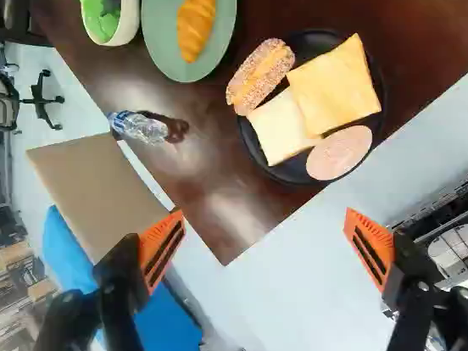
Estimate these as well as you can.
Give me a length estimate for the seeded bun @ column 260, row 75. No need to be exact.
5 inches.
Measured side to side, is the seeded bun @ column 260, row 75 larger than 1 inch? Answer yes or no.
Yes.
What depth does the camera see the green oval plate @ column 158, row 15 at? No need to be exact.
17 inches.
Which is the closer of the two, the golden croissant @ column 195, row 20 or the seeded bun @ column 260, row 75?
The seeded bun.
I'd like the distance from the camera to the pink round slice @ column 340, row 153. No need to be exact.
12 inches.
